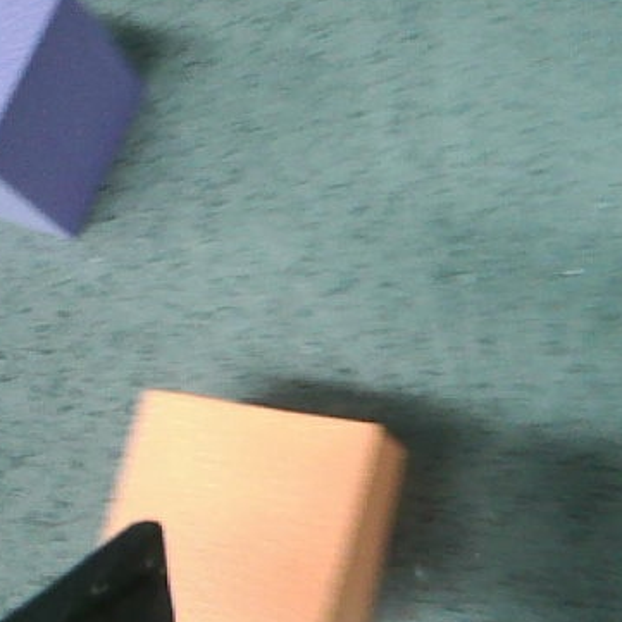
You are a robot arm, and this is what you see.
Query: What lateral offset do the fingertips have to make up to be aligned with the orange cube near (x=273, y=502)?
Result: Lining my fingers up with the orange cube near (x=273, y=502) takes a sideways move of 4.3 centimetres to the left.
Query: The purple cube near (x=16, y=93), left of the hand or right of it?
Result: Horizontally, the purple cube near (x=16, y=93) is offset from the gripper to the left.
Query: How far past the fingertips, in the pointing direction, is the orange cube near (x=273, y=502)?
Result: In the pointing direction, the distance still to close between the jaws and the orange cube near (x=273, y=502) is 7.9 centimetres.
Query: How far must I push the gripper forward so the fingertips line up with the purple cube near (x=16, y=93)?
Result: In the pointing direction, the distance still to close between the jaws and the purple cube near (x=16, y=93) is 14.6 centimetres.
